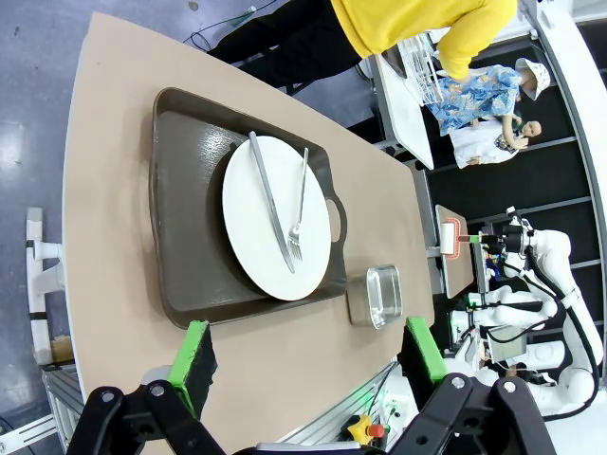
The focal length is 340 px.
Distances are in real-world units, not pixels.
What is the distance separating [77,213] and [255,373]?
307 millimetres

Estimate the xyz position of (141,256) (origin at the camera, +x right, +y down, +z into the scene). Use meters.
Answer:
(-0.173, 0.026, 0.344)

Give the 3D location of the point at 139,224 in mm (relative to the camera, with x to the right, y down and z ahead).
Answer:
(-177, -9, 347)

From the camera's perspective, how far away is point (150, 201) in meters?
0.352

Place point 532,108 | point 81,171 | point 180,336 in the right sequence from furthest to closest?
point 532,108 > point 180,336 > point 81,171

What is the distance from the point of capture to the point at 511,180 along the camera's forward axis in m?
3.721

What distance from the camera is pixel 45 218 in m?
0.941

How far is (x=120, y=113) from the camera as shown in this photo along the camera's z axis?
342mm

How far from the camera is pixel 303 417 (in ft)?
1.663

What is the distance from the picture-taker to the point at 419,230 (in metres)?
1.196

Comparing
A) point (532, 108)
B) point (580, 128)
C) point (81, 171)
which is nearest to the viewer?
point (81, 171)

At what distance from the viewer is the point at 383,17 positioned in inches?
34.63

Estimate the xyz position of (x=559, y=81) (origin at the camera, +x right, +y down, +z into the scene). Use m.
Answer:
(3.161, -1.871, 3.112)

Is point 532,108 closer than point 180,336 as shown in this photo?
No

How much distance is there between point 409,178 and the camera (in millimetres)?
1206

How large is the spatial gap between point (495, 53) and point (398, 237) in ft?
13.381

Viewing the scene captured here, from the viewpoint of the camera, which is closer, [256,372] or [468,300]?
[256,372]

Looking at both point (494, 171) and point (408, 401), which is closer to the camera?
point (408, 401)

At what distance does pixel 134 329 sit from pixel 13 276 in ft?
2.969

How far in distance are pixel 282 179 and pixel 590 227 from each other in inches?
172.95

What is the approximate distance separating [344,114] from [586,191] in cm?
313.1

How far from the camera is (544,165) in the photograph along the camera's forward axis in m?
3.440

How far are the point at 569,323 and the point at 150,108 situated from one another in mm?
1137
